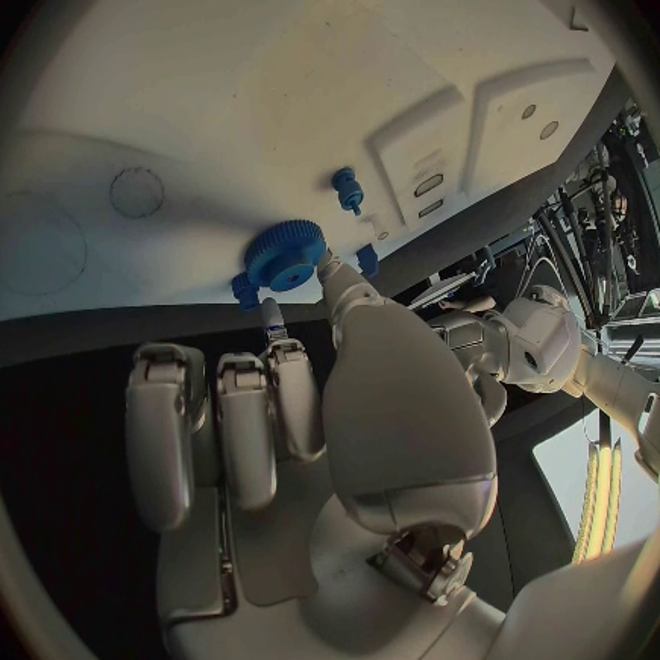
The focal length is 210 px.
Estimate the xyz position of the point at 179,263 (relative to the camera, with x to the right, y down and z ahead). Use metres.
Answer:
(-0.091, -0.033, 0.102)

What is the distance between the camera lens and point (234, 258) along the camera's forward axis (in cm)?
12.7

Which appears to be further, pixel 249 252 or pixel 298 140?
pixel 249 252

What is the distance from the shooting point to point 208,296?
0.499ft

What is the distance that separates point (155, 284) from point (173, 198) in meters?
0.06

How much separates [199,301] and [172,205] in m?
0.10

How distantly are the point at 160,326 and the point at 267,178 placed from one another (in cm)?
17.1

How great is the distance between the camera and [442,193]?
13.7 cm

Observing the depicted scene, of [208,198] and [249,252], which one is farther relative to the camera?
[249,252]

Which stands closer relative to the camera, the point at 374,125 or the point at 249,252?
the point at 374,125

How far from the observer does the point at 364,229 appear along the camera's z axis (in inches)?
6.64

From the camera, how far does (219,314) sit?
0.699 feet

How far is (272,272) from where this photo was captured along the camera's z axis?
0.13 m

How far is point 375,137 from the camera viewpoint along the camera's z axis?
82mm

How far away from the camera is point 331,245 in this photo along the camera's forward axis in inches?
6.71

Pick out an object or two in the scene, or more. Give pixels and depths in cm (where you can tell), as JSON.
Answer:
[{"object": "gear", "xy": [286, 252], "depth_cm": 12.7}, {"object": "board", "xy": [199, 106]}]

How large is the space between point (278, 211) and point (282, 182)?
0.063ft

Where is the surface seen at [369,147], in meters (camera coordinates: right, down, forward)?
(0.020, -0.075, 0.089)
